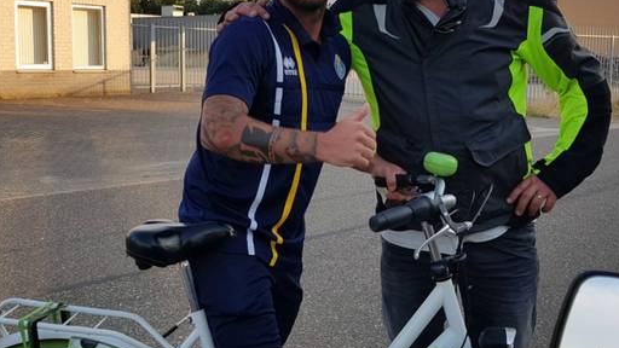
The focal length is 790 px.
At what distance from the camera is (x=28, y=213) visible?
731 centimetres

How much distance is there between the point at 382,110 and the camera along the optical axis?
261cm

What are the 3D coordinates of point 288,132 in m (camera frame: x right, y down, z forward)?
(-0.05, -0.11, 2.00)

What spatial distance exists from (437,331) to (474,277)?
1.00 ft

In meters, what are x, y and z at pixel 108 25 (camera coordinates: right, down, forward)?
(-5.71, -4.20, 22.29)

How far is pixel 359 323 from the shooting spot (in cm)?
454

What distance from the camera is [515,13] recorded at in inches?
101

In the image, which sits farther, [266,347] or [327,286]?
[327,286]

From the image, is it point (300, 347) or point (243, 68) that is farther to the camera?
point (300, 347)

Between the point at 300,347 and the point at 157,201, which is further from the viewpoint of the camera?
the point at 157,201

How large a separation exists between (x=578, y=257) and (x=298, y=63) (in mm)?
4359

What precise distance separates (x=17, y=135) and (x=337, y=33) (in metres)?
11.7

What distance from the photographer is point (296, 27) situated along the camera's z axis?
2.29m

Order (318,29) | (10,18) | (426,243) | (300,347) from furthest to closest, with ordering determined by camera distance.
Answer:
(10,18)
(300,347)
(318,29)
(426,243)

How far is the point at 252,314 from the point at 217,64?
0.70 metres

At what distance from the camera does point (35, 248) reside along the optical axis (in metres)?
6.00

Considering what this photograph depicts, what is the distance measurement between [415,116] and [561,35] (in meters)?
0.54

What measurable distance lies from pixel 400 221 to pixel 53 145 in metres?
11.0

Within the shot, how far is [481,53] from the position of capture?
2.52 metres

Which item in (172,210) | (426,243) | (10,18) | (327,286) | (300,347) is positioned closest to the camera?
(426,243)

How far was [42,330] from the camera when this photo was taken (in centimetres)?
240

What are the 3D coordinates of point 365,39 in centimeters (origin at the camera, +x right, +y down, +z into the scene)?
(18, -44, 259)

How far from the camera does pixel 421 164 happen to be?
99.7 inches
